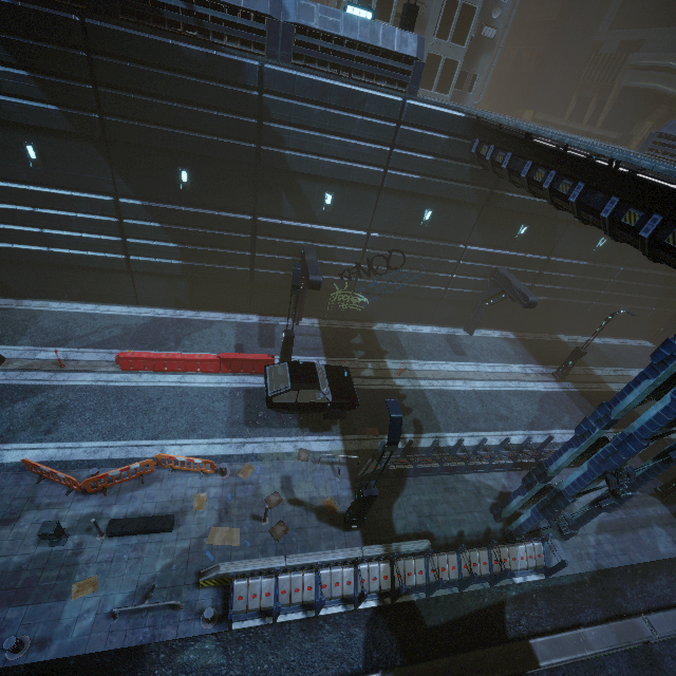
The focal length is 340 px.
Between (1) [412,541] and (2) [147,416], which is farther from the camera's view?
(2) [147,416]

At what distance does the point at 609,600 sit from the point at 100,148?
26.7 m

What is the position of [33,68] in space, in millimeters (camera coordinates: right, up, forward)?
(-10819, 9581, 12000)

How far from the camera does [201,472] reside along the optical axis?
1223 cm

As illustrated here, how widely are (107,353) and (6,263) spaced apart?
6699 millimetres

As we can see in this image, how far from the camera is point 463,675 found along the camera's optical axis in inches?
385

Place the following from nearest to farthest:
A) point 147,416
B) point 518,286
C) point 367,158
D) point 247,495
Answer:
point 247,495, point 147,416, point 367,158, point 518,286

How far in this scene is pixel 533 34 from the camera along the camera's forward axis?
38.2 metres

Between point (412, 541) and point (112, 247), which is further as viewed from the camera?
point (112, 247)

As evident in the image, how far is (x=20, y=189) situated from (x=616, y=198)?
855 inches

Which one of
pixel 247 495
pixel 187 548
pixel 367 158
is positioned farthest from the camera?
pixel 367 158

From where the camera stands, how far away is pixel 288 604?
970 centimetres

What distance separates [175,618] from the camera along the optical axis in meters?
9.21

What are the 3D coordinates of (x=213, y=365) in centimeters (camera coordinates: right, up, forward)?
(-586, -132, 1597)

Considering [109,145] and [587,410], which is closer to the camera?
[109,145]

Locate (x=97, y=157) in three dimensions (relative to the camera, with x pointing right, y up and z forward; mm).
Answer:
(-10059, 7538, 14148)

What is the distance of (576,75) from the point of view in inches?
1436

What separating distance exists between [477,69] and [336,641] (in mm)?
37057

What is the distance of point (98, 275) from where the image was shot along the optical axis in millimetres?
17328

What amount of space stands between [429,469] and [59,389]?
1551cm

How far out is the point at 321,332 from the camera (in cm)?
2036

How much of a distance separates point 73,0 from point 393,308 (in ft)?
62.4

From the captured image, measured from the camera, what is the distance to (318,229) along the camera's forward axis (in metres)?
17.5
